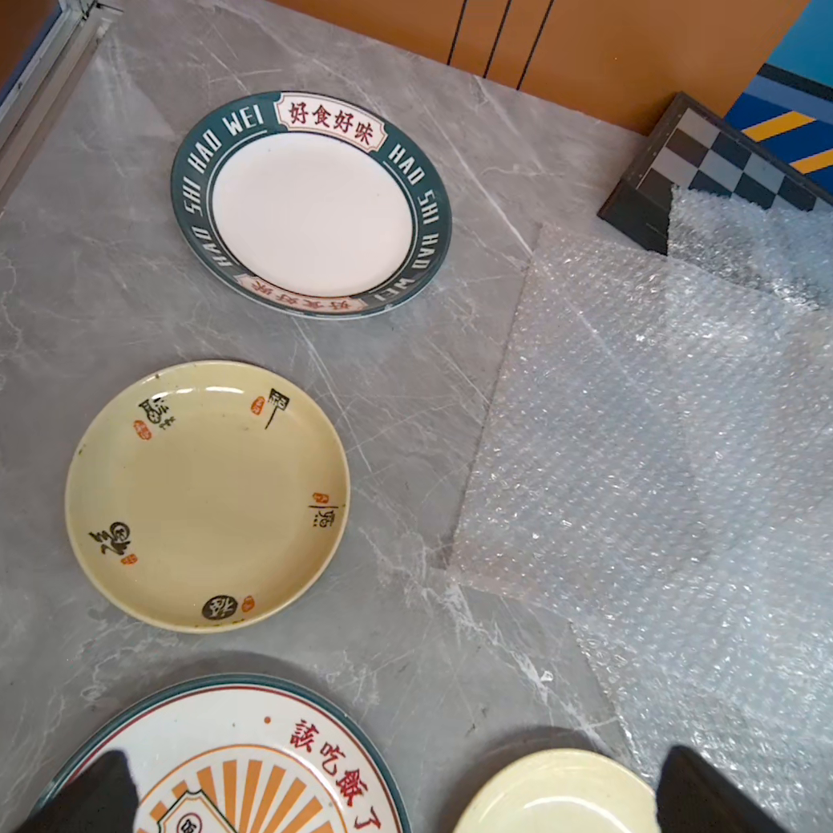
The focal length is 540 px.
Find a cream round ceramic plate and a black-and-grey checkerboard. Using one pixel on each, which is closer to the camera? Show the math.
Cream round ceramic plate: at (206, 483), depth ≈ 31.4 cm
Black-and-grey checkerboard: at (698, 155), depth ≈ 47.5 cm
Comparison: 31.4 < 47.5
Closer: cream round ceramic plate
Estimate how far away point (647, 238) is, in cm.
46.5
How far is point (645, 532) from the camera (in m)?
0.365
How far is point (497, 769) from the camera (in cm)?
29.4
